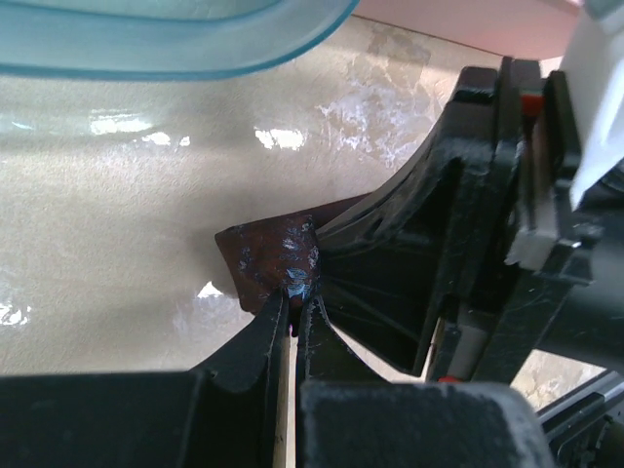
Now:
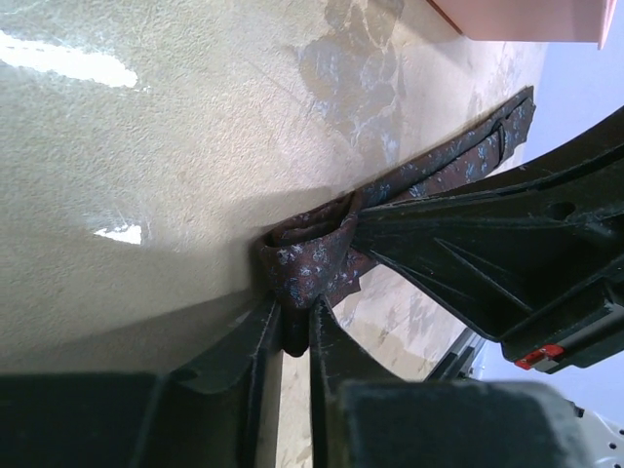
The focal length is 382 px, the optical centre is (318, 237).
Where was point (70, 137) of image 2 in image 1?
[181, 173]
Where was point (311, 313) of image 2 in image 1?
on the gripper
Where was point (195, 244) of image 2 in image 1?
hidden
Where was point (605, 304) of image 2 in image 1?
moved
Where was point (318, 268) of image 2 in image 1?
moved
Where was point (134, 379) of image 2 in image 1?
on the gripper
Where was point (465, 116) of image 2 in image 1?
hidden
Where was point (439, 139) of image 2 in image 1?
hidden
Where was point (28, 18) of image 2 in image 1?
[164, 121]
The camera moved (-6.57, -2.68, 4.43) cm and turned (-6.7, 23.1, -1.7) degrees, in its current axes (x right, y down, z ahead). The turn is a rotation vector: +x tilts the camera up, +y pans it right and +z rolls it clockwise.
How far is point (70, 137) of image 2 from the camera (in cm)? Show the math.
Match in image 1: (181, 173)
Lens distortion: small
With the camera's turn undone = (181, 173) rotated by (6.7, -23.1, 1.7) degrees = (-42, 91)
Shift in x = -42 − 70 = -112 px
Pixels from centre = -42 − 318 = -360 px
Depth = (focal length × move right − pixels from centre × move ahead) / shift = (382 × (-6.57) − (-360) × 4.43) / (-112) = (-2509.74 − (-1594.8)) / (-112) = -914.94 / (-112) = 8.2 cm
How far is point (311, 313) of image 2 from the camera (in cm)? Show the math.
Match in image 1: it moves with the camera, so can't triangulate
Estimated depth ≈ 11.9 cm
